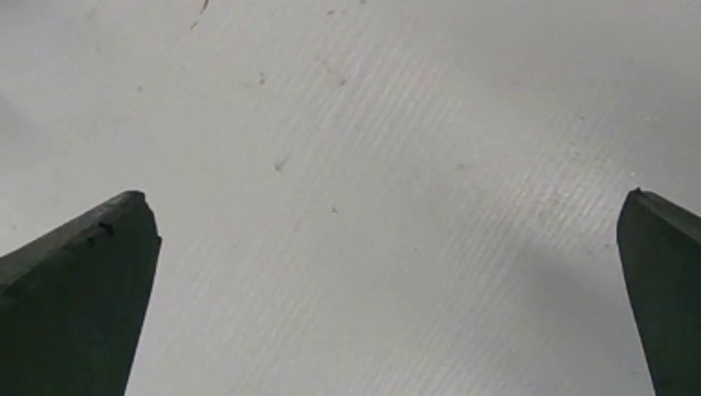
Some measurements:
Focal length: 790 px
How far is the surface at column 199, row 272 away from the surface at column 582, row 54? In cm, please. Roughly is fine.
21

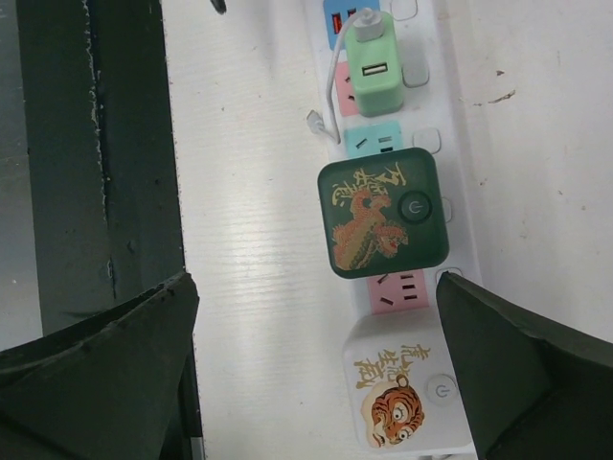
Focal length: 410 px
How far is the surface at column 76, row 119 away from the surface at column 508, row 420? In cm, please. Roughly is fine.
35

